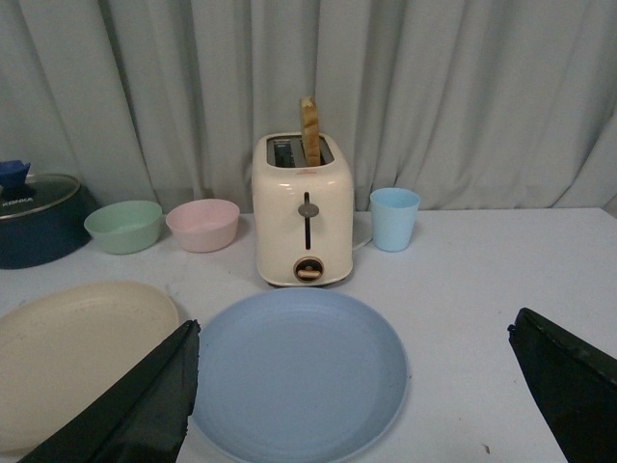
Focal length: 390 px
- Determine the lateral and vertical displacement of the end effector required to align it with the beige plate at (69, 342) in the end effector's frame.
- Go 28.3 cm to the left and 25.4 cm down.
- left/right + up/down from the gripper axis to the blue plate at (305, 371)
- To line the gripper up with the blue plate at (305, 371) in its own frame, it should move 1.3 cm to the left and 25.5 cm down.
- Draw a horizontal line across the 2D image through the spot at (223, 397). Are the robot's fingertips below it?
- No.
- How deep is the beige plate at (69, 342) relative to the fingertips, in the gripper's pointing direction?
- It's 23.9 cm.
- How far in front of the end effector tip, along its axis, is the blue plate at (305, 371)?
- That'd be 20.1 cm.
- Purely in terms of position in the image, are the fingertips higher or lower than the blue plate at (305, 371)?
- In the image, the fingertips appear higher than the blue plate at (305, 371).
